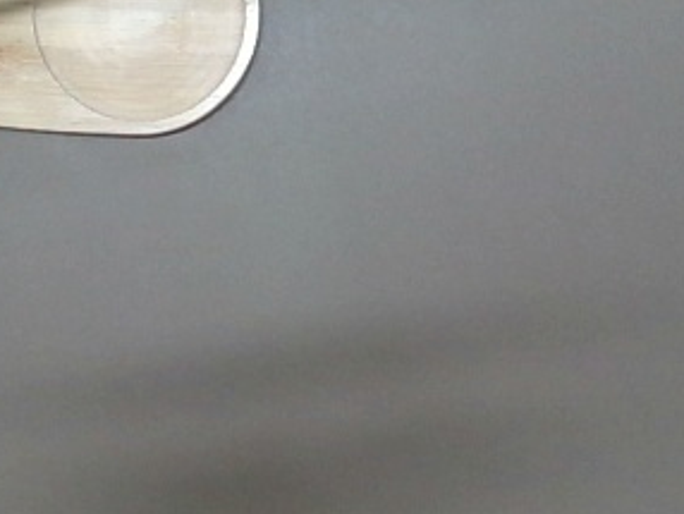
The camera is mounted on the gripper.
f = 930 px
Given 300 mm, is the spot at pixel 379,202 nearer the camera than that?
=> no
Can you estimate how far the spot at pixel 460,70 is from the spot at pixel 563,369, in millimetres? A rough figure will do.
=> about 184 mm
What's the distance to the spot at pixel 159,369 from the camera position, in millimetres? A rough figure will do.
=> about 539 mm
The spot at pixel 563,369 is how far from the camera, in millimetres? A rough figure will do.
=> about 554 mm
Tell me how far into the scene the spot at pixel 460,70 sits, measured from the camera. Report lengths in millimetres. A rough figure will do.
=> about 533 mm
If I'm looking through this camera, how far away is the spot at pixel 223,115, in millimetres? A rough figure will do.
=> about 526 mm
